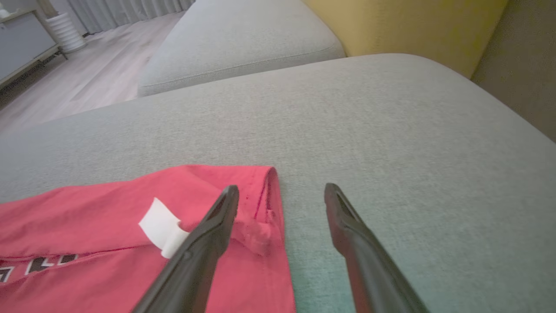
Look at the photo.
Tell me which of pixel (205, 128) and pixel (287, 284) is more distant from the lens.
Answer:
pixel (205, 128)
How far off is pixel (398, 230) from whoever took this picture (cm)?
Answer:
15.8
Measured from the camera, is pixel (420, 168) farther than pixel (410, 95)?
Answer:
no
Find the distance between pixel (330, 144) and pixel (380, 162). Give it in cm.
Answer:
5.0
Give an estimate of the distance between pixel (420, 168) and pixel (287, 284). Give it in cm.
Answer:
15.3
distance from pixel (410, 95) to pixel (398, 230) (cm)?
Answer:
19.4
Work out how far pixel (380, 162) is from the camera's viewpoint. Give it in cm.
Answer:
19.9
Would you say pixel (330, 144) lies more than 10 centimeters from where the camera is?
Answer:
yes
